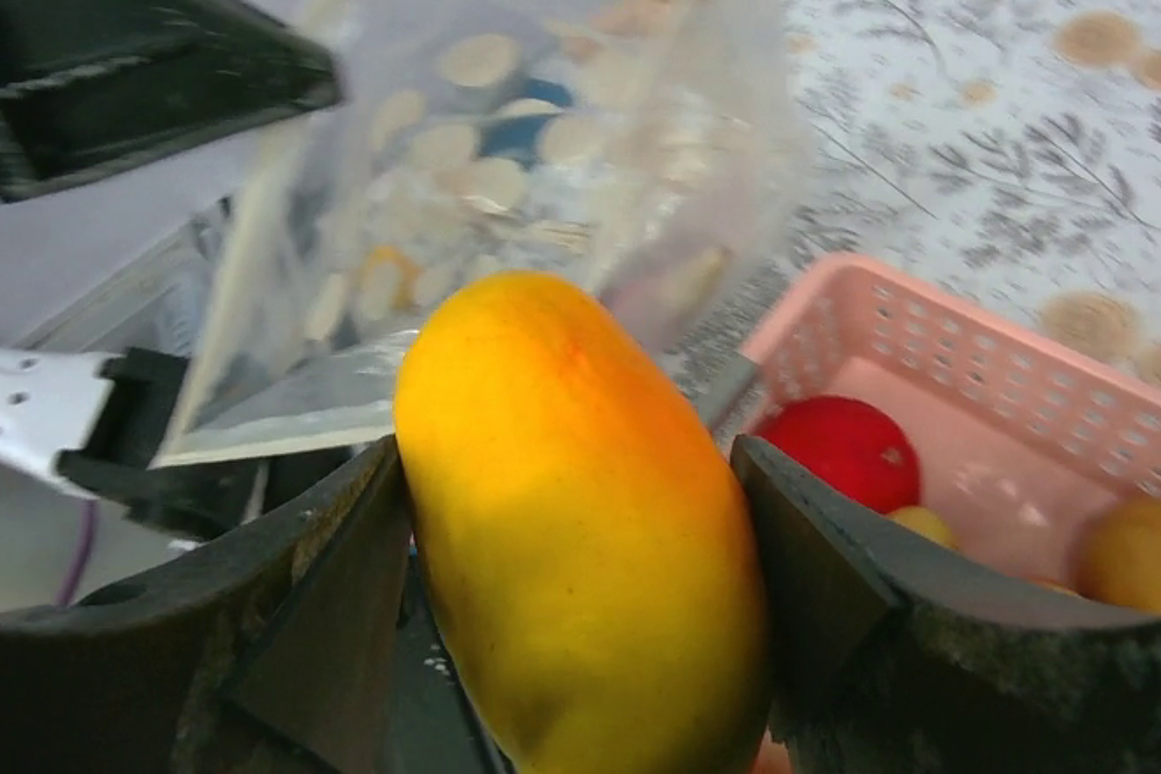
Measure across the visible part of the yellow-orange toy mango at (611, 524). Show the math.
Actual size ≈ 5.0 cm
Opposite edges: (421, 561), (743, 500)
Apparent size = √((743 - 421)² + (561 - 500)²) = 328 px
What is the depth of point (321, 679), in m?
0.094
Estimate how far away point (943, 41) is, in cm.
45.3
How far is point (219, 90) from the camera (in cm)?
19.1
